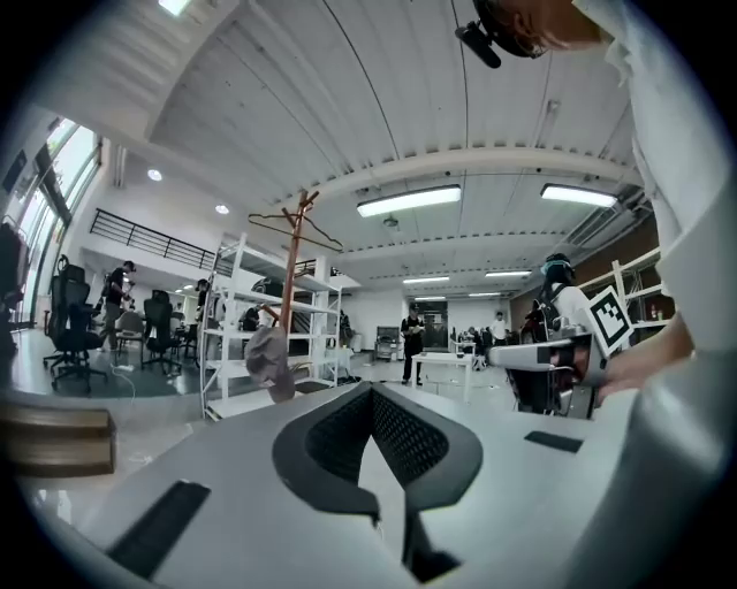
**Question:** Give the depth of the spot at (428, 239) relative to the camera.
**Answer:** The camera is 3261 millimeters from the spot at (428, 239).

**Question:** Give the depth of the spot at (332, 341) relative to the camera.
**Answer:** The camera is 3780 millimeters from the spot at (332, 341).

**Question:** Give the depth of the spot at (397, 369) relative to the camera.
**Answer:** The camera is 4602 millimeters from the spot at (397, 369).

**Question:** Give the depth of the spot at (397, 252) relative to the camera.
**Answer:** The camera is 3558 millimeters from the spot at (397, 252).

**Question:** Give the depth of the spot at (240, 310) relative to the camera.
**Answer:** The camera is 5148 millimeters from the spot at (240, 310).

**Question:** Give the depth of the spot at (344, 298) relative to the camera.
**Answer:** The camera is 6382 millimeters from the spot at (344, 298).

